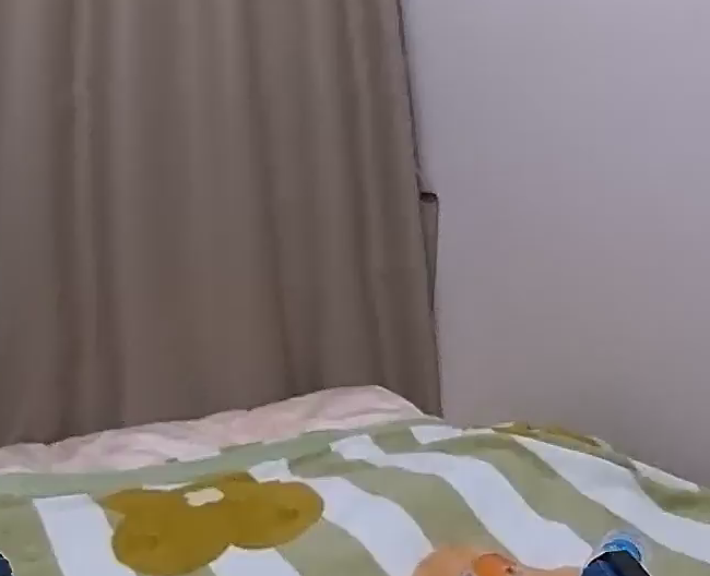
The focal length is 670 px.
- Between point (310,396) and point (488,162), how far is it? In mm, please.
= 575
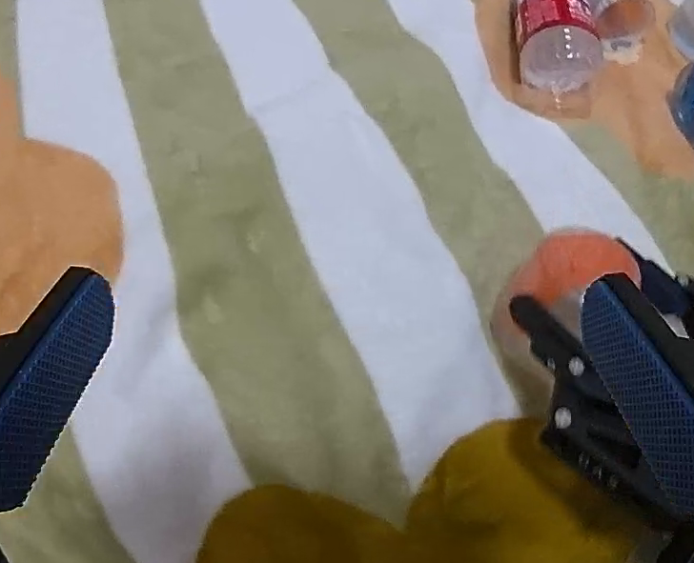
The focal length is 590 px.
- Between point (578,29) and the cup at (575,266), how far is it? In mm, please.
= 211
